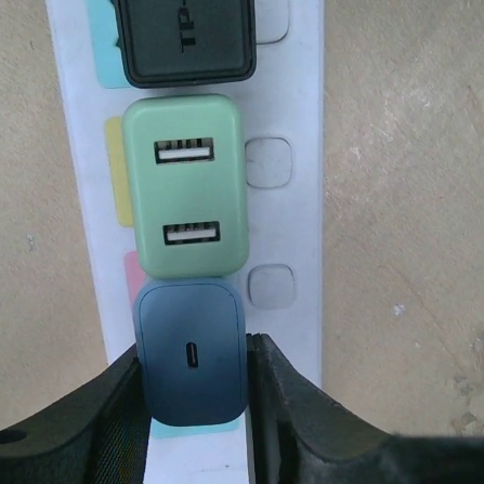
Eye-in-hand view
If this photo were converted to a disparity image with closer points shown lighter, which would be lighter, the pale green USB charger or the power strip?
the pale green USB charger

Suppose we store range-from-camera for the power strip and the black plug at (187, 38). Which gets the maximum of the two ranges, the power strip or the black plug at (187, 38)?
the power strip

